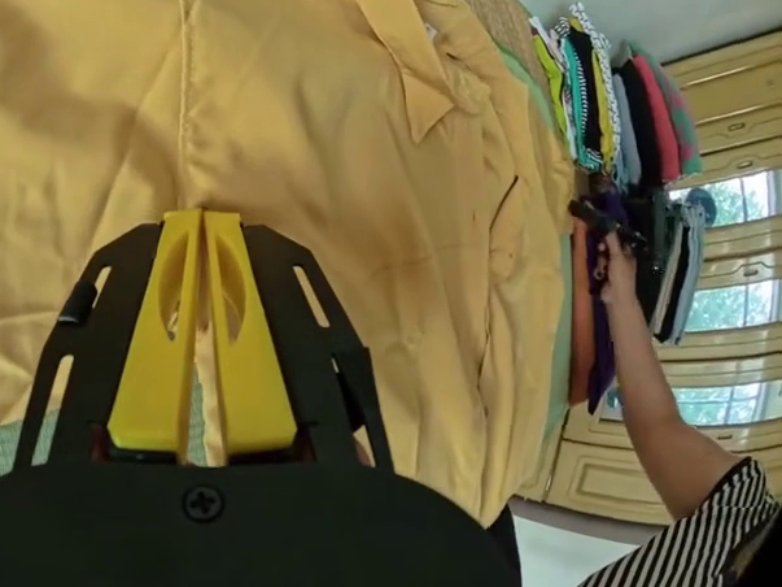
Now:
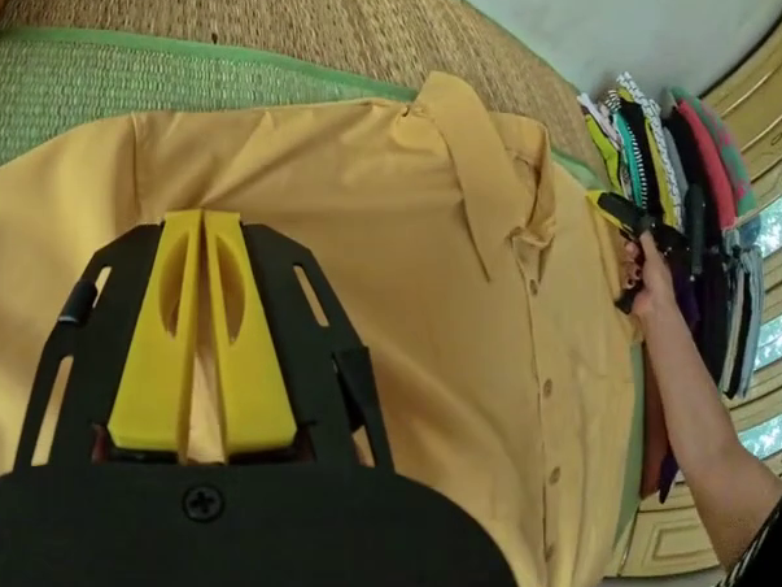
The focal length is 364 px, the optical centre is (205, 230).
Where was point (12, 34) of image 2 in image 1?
out of view
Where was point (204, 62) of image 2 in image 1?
out of view
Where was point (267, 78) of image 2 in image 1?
out of view
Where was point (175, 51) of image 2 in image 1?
out of view
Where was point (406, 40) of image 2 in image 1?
out of view
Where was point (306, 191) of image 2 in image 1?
out of view
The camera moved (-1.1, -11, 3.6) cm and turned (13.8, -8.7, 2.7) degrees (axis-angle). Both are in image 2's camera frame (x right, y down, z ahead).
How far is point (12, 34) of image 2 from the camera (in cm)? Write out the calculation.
In image 1: out of view, so can't triangulate
Depth ≈ 20.7 cm
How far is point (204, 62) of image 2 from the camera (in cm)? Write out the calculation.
In image 1: out of view, so can't triangulate
Depth ≈ 23.8 cm
